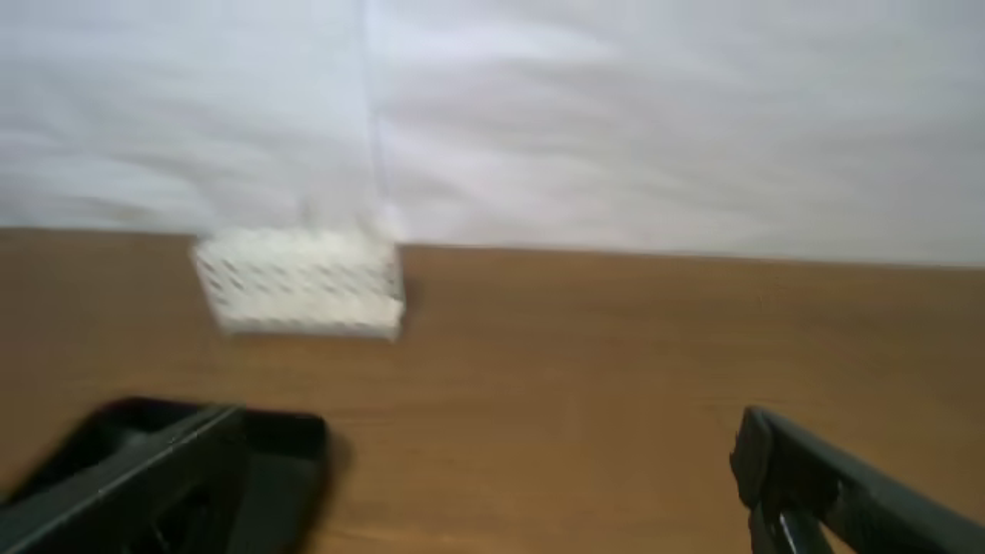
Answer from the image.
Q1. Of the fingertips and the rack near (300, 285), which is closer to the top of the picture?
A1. The rack near (300, 285).

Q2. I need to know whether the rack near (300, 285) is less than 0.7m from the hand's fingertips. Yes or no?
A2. Yes.

